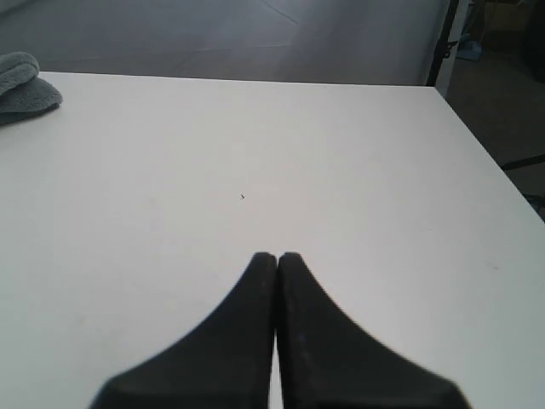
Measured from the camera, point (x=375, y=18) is 104.1 cm away.
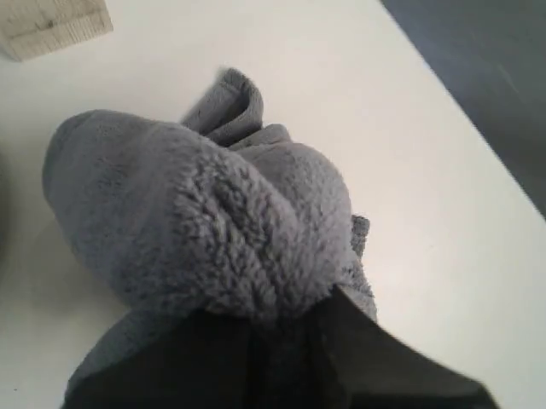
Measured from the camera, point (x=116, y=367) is 6.1 cm away.
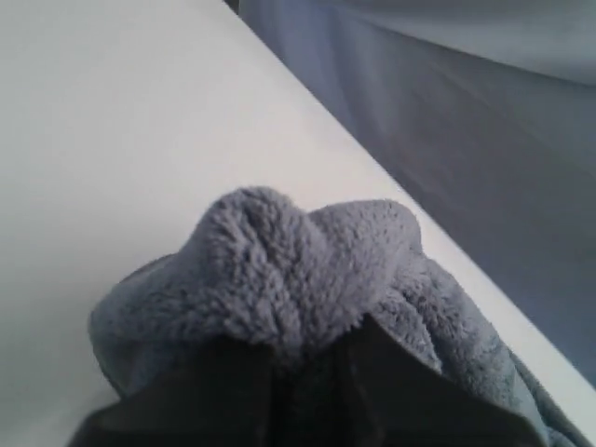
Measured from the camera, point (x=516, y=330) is 39.6 cm away.
